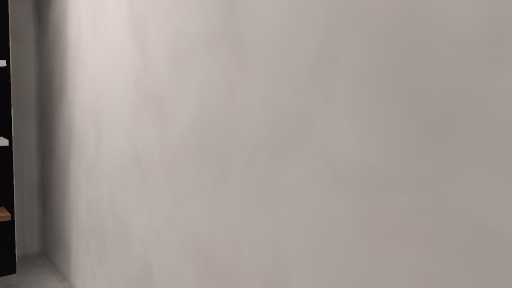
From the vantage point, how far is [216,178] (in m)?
1.405

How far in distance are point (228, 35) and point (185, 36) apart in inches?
10.38

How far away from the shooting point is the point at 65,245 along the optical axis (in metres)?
2.778

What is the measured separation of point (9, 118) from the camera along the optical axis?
2502 millimetres

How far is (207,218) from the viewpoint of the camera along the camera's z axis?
1458 mm

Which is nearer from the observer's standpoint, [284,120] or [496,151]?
[496,151]

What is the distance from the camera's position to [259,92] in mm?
1218

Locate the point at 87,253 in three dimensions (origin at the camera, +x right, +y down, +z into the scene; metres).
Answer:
(-0.997, 0.648, 2.446)

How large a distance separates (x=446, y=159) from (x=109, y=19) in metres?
1.771

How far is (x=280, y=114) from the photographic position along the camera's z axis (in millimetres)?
1155

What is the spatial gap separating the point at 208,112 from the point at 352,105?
0.598 m

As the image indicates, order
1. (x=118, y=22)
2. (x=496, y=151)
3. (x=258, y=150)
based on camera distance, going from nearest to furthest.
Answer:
(x=496, y=151) → (x=258, y=150) → (x=118, y=22)

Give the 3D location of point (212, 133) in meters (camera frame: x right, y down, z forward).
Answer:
(-0.149, -0.036, 1.411)

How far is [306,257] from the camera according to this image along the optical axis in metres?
1.104

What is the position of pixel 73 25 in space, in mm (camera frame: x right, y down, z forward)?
(-1084, -704, 2454)

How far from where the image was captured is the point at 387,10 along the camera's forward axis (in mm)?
891

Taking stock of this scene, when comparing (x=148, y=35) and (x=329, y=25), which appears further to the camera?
(x=148, y=35)

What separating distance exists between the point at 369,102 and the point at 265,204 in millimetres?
456

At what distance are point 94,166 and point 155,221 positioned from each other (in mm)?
736

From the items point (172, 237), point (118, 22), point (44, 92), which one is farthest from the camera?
point (44, 92)

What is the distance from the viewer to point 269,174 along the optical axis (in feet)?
3.940

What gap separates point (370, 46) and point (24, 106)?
288.9 cm

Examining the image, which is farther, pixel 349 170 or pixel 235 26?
pixel 235 26
